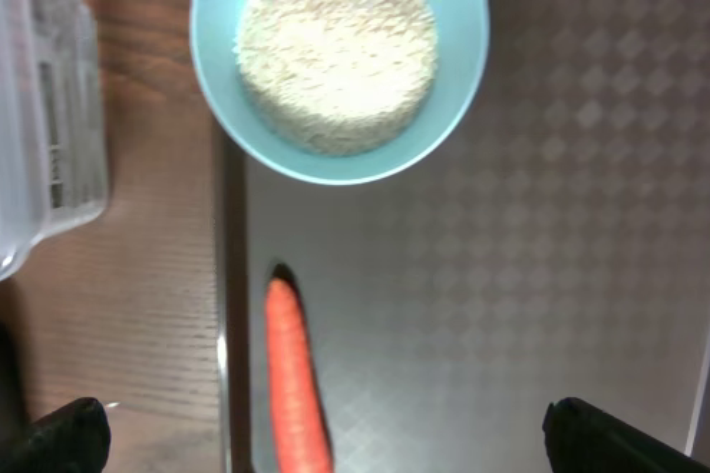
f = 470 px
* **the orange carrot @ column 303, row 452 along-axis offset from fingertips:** 11 centimeters
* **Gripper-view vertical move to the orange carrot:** down
